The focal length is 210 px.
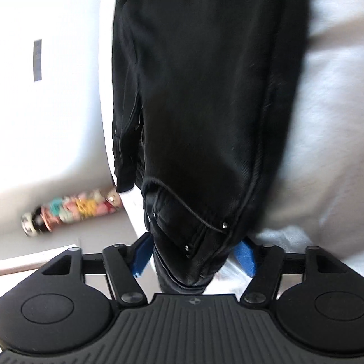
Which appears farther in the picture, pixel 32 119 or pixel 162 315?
pixel 32 119

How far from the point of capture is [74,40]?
1327 millimetres

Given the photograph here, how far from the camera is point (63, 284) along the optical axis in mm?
58

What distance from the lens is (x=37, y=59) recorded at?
1263 millimetres

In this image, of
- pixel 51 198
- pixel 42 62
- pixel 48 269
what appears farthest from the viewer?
pixel 51 198

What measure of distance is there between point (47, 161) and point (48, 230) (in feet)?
2.264

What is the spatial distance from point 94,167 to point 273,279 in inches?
82.74

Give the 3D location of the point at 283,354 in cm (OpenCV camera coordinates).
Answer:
(2.4, 4.2, 3.3)

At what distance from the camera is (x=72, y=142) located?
174.7 cm

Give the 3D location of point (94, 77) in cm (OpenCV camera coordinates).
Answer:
(-79.1, -92.4, 156.1)

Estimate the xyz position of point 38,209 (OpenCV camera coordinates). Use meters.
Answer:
(-1.451, 0.268, 1.726)

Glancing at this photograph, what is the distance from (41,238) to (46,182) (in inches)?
22.51

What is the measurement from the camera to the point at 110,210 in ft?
6.488

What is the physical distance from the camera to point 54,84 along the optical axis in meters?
1.443

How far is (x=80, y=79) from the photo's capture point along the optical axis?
152.0cm

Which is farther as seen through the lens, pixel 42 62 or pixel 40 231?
pixel 40 231

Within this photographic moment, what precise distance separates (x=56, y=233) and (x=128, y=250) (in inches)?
83.06

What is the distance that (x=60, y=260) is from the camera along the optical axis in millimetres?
77

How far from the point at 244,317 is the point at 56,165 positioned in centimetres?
212.9

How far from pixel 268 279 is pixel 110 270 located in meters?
0.062

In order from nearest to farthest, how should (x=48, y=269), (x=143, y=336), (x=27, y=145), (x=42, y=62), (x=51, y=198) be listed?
1. (x=143, y=336)
2. (x=48, y=269)
3. (x=42, y=62)
4. (x=27, y=145)
5. (x=51, y=198)

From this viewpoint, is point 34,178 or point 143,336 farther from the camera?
point 34,178

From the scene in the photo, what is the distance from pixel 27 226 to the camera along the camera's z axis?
5.408ft
